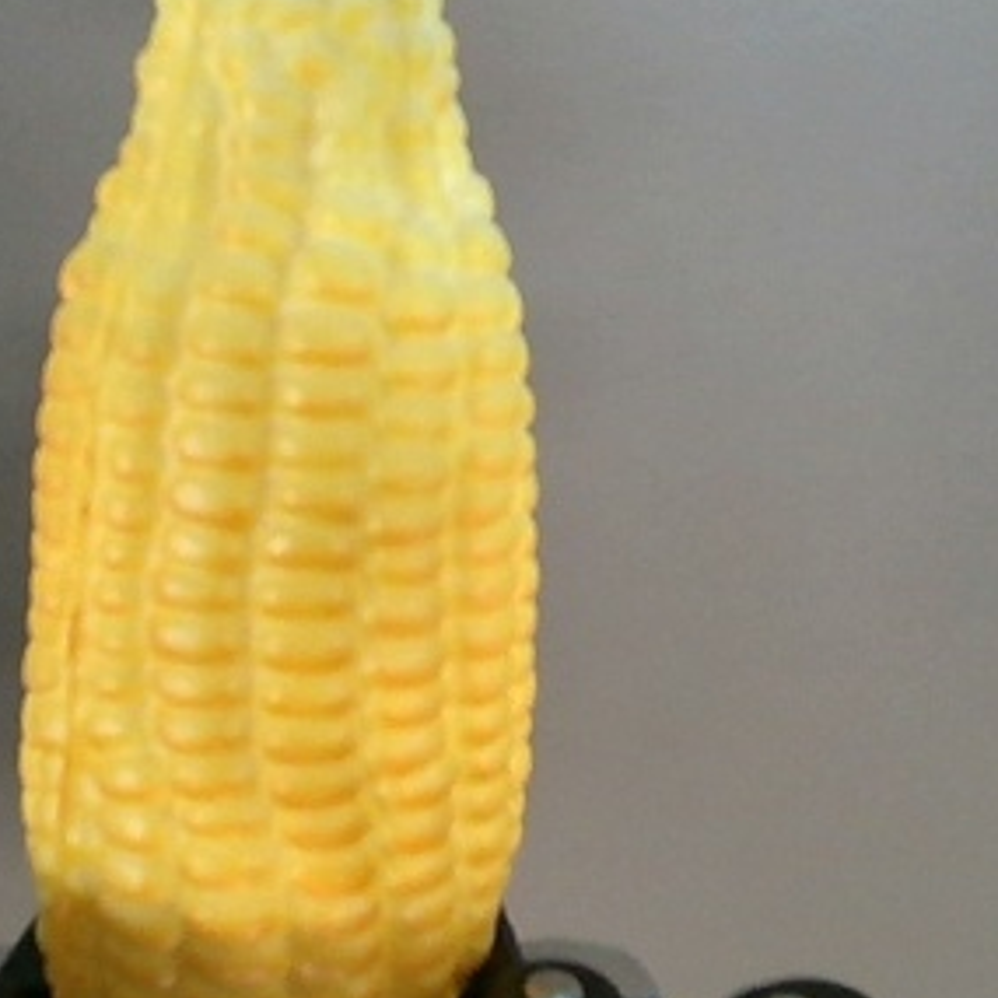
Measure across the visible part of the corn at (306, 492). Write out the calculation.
Actual span: about 4.1 cm
Edge pixels: (37, 481), (534, 503)
Apparent span = sqrt((534 - 37)^2 + (503 - 481)^2) = 497 px
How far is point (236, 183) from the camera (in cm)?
10.4
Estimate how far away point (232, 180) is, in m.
0.104
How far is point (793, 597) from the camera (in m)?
0.368
